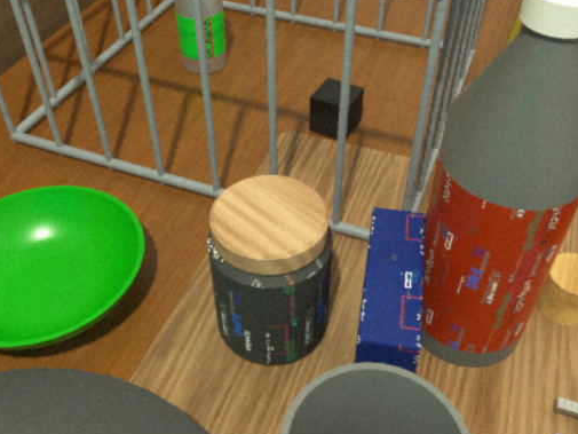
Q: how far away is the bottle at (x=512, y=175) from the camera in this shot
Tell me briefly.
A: 10.6 inches from the camera.
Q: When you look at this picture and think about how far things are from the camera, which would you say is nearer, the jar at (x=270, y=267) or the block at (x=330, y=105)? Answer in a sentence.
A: The jar is closer to the camera.
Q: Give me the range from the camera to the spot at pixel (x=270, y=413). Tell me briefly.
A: 13.8 inches or so.
